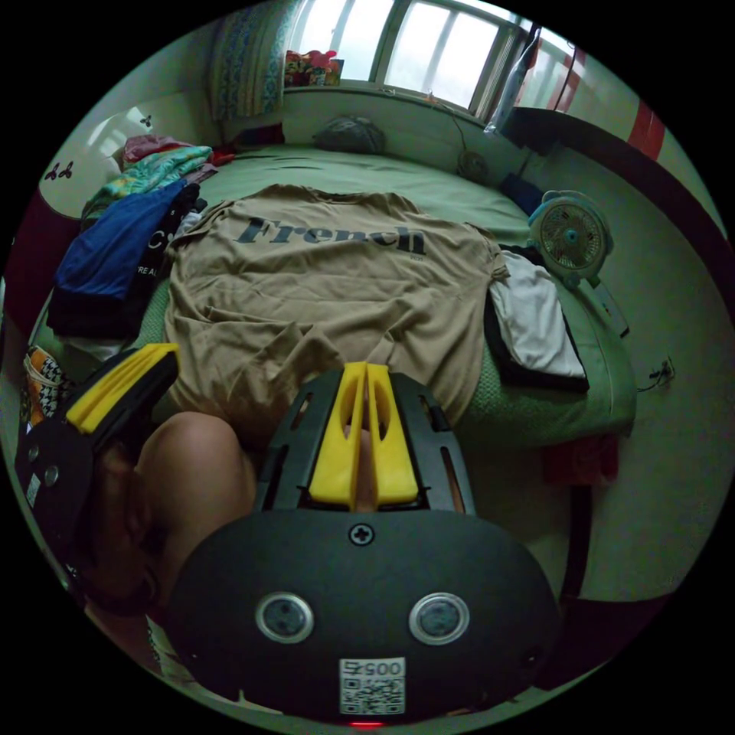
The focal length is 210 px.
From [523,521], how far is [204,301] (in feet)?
4.041

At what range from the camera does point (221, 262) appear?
0.293 meters

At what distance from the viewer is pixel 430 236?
382 millimetres

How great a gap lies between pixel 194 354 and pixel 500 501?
3.335ft

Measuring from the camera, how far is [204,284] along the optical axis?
0.281m

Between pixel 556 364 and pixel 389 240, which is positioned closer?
pixel 556 364

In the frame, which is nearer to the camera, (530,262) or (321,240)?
(321,240)

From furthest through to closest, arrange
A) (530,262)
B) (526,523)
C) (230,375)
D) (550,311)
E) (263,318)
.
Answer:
(526,523) > (530,262) > (550,311) > (263,318) > (230,375)

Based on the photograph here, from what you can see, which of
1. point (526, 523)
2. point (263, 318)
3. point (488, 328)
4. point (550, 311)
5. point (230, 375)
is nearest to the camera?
point (230, 375)

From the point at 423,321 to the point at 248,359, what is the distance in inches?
9.65

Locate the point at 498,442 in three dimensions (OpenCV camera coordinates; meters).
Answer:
(0.211, 0.112, 0.307)

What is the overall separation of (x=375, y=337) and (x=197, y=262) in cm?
35.7

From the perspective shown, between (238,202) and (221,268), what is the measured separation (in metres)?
0.274

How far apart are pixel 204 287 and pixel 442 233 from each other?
1.541 ft

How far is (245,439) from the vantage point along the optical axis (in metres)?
0.255

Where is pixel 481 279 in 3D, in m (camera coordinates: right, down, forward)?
(0.200, -0.171, 0.336)

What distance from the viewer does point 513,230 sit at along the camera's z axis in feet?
1.764

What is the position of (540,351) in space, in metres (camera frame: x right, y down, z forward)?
(0.286, -0.039, 0.292)

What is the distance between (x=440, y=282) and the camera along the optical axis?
0.349 metres

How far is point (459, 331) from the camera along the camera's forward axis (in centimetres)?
29.5

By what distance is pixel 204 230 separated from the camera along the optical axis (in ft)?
0.990

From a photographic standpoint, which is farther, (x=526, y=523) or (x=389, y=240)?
(x=526, y=523)

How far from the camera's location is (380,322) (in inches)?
11.34
